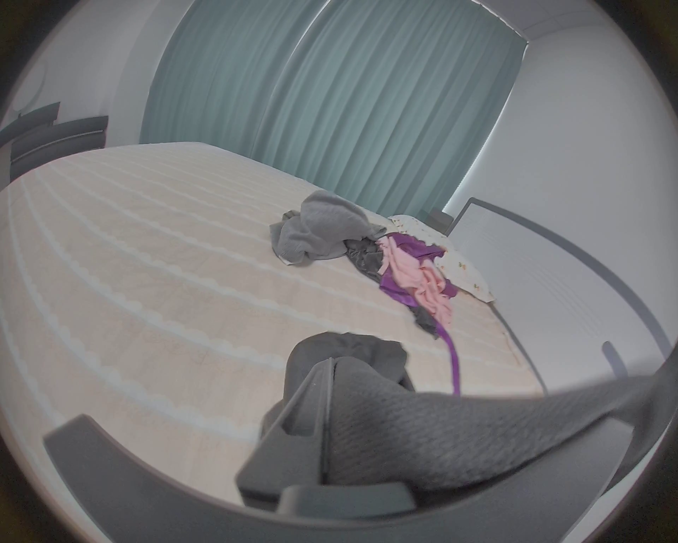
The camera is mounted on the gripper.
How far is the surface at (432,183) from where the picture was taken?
136.9 centimeters.
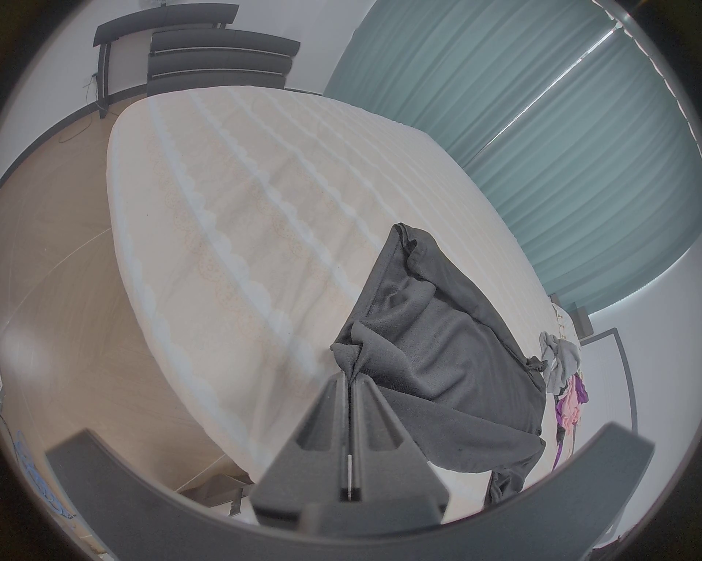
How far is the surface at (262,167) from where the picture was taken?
19.4 centimeters.
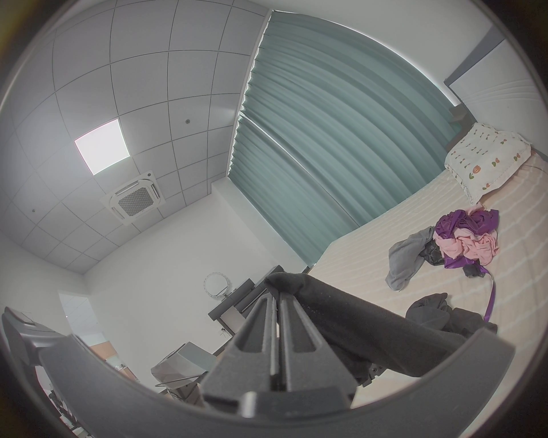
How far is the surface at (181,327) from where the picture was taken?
211.2 centimeters.
